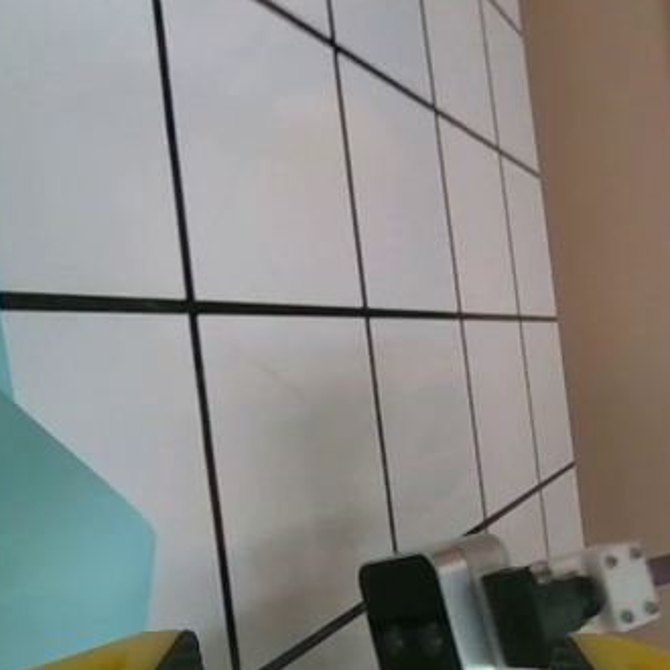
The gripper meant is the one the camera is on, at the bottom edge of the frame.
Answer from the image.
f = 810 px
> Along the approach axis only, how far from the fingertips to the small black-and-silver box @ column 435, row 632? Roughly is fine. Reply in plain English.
The small black-and-silver box @ column 435, row 632: 8 cm.
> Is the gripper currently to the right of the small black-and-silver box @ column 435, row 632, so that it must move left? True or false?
false
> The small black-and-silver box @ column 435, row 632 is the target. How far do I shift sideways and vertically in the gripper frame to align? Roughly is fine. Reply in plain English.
It's 2 cm right and 7 cm down in the gripper's frame.
